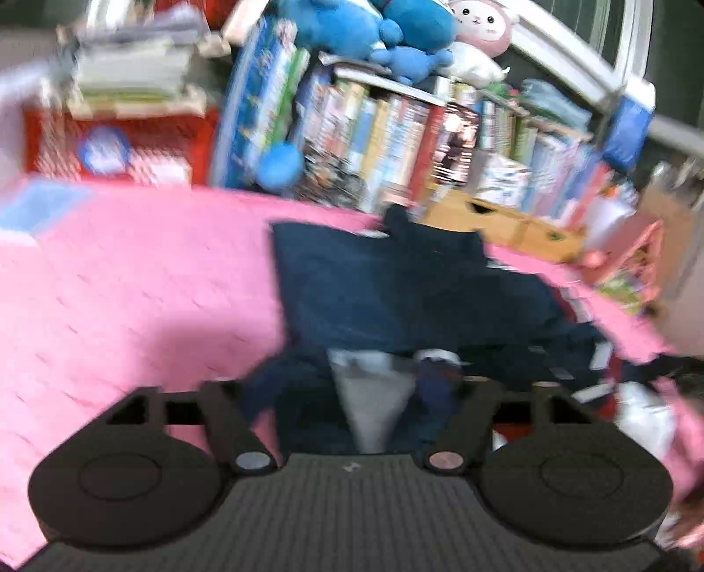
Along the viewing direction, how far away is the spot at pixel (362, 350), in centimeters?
23.4 centimeters
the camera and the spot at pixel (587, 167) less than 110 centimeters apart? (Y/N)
Y
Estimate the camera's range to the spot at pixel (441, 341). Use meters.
0.264 meters
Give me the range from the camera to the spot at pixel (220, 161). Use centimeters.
43.8 centimeters
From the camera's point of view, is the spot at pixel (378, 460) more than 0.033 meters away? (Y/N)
Y
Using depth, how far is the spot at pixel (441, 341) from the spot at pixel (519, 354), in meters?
0.082 meters
